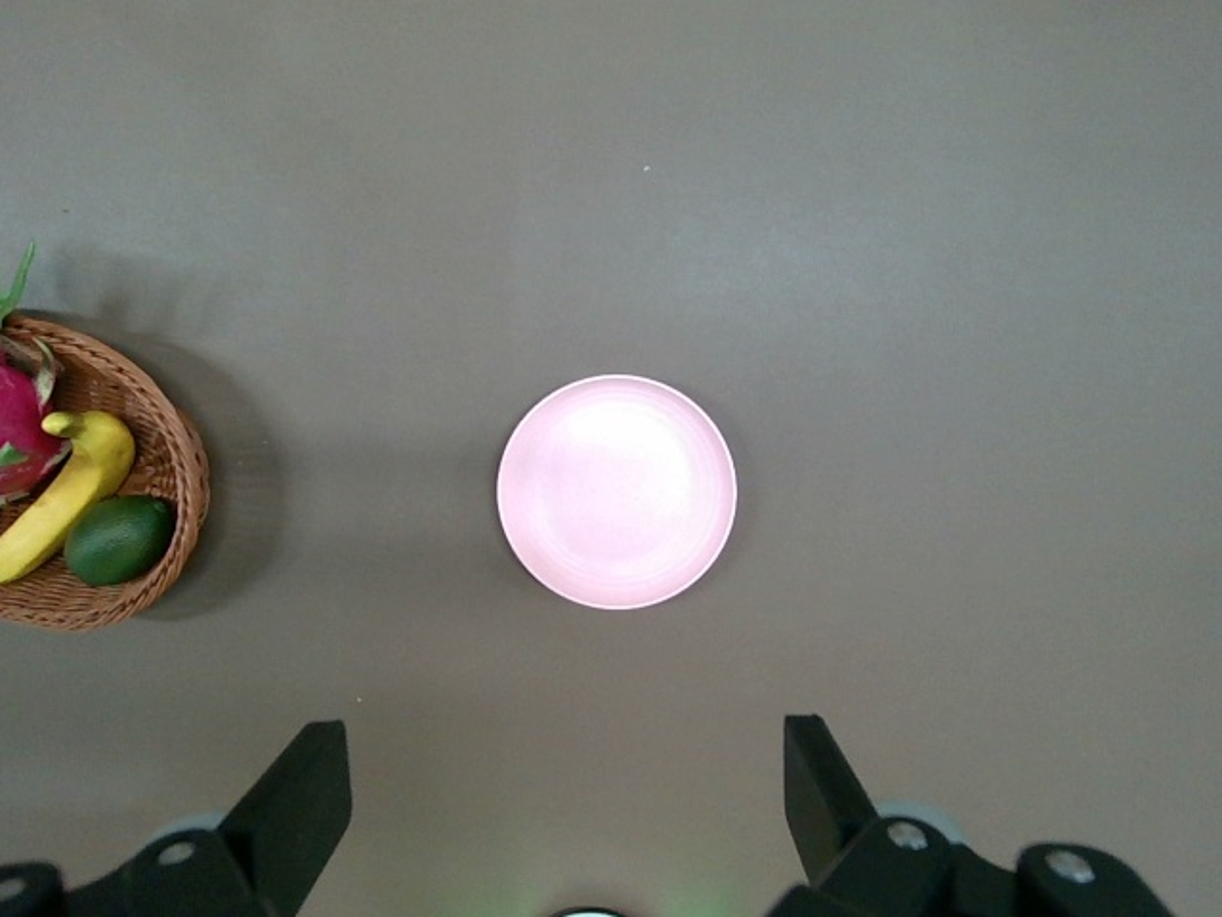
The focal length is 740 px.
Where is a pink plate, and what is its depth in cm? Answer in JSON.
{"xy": [617, 491], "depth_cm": 62.7}
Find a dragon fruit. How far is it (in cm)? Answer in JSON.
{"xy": [31, 449], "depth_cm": 56.5}
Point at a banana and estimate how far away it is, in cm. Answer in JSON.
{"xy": [104, 447], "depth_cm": 57.7}
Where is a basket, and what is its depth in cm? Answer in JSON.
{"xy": [100, 381], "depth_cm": 60.2}
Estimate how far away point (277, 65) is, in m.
0.587
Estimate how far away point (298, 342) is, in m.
0.623
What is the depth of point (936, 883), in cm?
9.4
